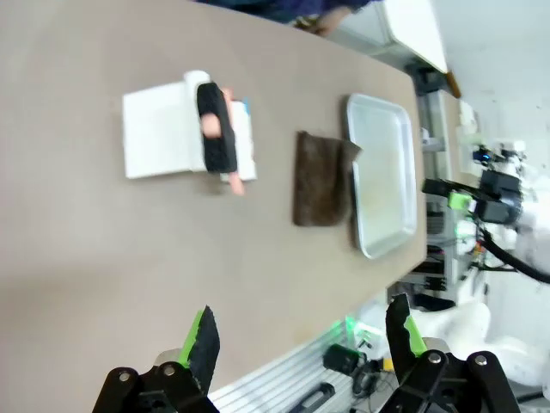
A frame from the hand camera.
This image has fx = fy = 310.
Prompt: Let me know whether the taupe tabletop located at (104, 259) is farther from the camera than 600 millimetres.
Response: no

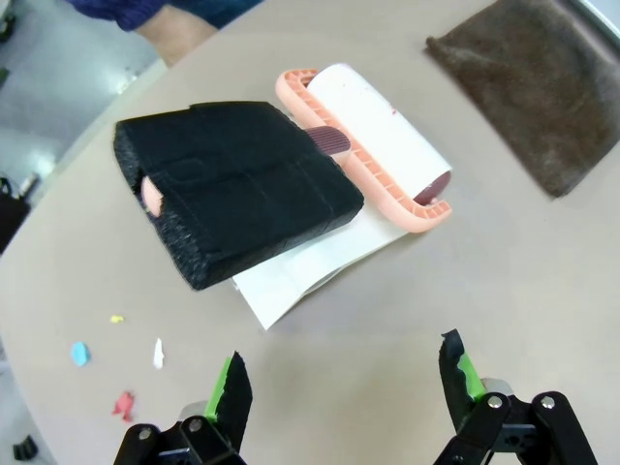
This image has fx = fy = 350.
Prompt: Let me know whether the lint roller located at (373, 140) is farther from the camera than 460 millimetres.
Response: no

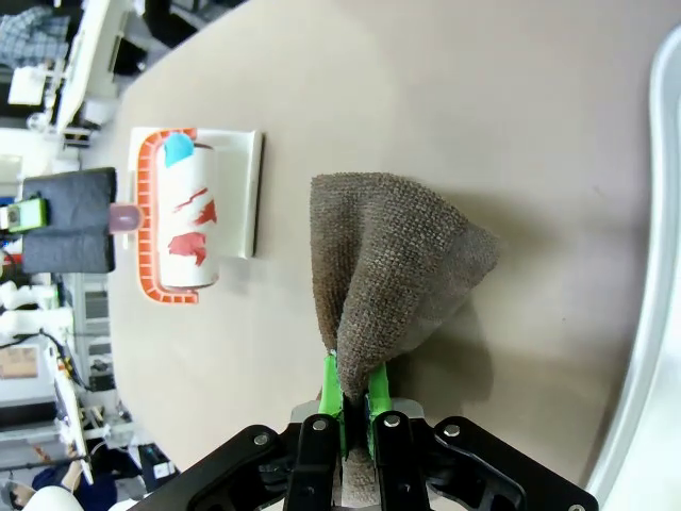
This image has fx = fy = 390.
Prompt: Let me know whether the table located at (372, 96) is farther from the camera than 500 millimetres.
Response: no

